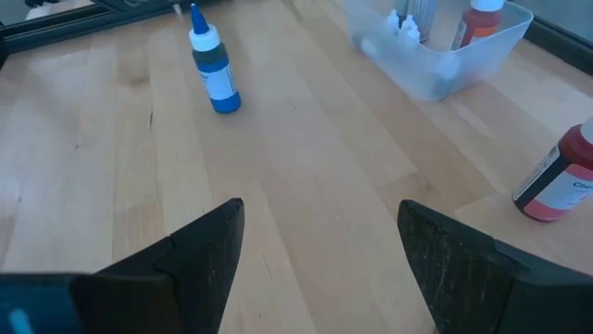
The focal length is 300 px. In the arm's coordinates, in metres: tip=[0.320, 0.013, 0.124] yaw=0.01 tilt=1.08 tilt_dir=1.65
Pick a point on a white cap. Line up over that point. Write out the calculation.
White cap: at (587, 125)
Spot straight below the gripper: (336, 315)
Offset right in the picture ≈ 0.163 m
Offset up in the picture ≈ 0.080 m
Picture right, in the arm's axes = (cos(yaw), sin(yaw)) = (cos(0.01), sin(0.01)) = (1.000, 0.010)
Picture up, in the arm's axes = (-sin(yaw), cos(yaw)) = (-0.010, 1.000)
Move = offset right * picture right + offset up * picture up = 0.163 * (1.000, 0.010) + 0.080 * (-0.010, 1.000) = (0.162, 0.082) m
Target = tip + move = (0.320, 0.013) + (0.162, 0.082) = (0.482, 0.095) m
Length of the move = sqrt(0.162^2 + 0.082^2) = 0.182 m
Lined up before moving (within 0.02 m)? 0.182 >= 0.02, so no
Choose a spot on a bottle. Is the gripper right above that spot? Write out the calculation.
Bottle: at (208, 52)
Spot straight below the gripper: (336, 315)
Offset right in the picture ≈ -0.106 m
Offset up in the picture ≈ 0.225 m
Picture right, in the arm's axes = (cos(yaw), sin(yaw)) = (cos(0.01), sin(0.01)) = (1.000, 0.010)
Picture up, in the arm's axes = (-sin(yaw), cos(yaw)) = (-0.010, 1.000)
Move = offset right * picture right + offset up * picture up = -0.106 * (1.000, 0.010) + 0.225 * (-0.010, 1.000) = (-0.108, 0.224) m
Target = tip + move = (0.320, 0.013) + (-0.108, 0.224) = (0.212, 0.237) m
Length of the move = sqrt((-0.108)^2 + 0.224^2) = 0.249 m
Lined up (within 0.02 m)? 0.249 >= 0.02, so no
